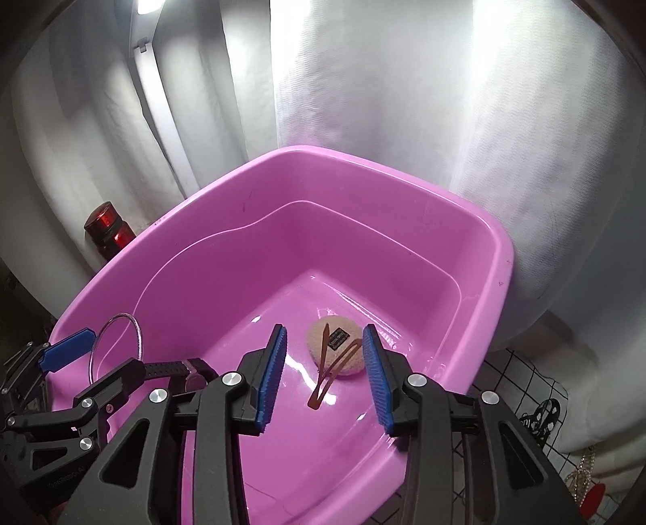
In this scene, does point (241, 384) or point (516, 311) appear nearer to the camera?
point (241, 384)

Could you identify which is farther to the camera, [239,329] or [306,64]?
[239,329]

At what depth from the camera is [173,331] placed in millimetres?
239

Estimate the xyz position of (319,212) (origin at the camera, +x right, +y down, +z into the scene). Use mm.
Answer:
(-4, -72, 275)

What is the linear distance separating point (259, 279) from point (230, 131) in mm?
299

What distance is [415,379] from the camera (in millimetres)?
77

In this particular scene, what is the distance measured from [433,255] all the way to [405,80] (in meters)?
0.179

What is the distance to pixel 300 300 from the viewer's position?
1.113 ft

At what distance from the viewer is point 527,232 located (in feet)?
0.402

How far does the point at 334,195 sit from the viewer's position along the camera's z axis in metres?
0.245

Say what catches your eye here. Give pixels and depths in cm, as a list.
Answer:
- thin brown hair clip [323, 386]: 26.2 cm

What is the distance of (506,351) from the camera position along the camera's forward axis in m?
0.256

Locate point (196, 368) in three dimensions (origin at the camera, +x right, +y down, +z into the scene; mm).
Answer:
(-140, 101, 232)

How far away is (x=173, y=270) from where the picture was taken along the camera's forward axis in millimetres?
214

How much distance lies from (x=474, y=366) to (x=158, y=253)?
9.91 inches

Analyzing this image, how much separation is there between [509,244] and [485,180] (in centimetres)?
4.9

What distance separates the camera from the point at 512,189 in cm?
11.9

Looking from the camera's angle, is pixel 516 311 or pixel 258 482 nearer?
pixel 516 311
